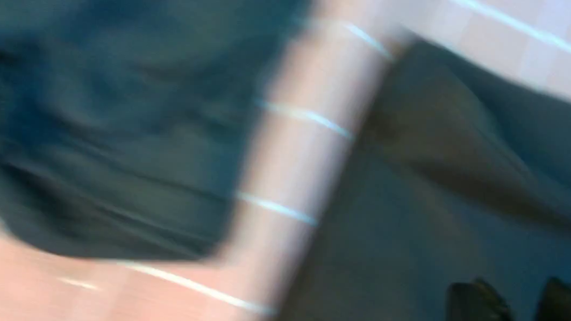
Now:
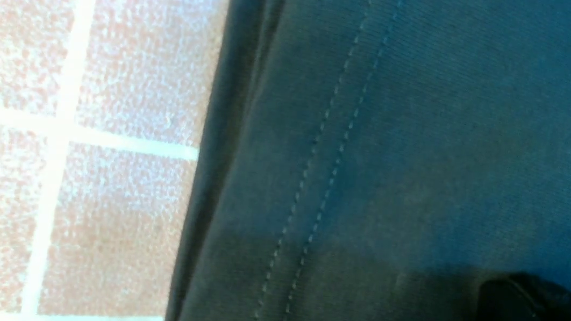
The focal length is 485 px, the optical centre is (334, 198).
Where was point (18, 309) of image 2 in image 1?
out of view
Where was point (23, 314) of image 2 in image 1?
out of view
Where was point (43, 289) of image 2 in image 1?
out of view
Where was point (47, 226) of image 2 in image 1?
out of view
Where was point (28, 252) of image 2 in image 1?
out of view
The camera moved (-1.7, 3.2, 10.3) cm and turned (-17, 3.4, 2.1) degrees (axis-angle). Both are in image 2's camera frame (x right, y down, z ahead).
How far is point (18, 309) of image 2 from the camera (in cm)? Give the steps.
Match in image 1: out of view, so can't triangulate
Estimated depth ≈ 9.6 cm
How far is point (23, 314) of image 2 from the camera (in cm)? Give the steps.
Match in image 1: out of view, so can't triangulate
Estimated depth ≈ 9.7 cm
